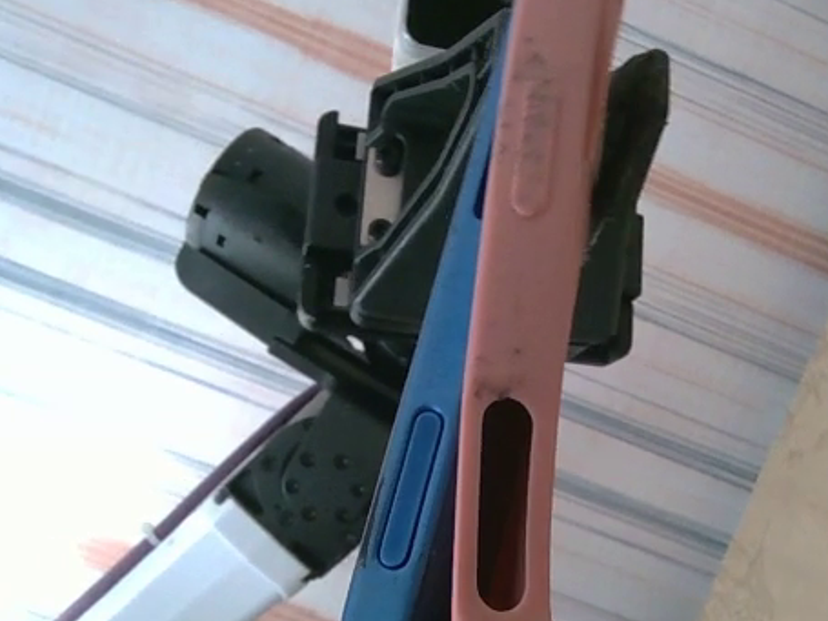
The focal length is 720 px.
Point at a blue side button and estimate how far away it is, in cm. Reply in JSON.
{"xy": [419, 458], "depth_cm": 8.6}
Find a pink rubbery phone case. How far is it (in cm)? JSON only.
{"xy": [565, 26], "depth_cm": 7.7}
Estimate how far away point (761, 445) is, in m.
0.71
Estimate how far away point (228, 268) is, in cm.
28.7
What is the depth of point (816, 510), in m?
0.53
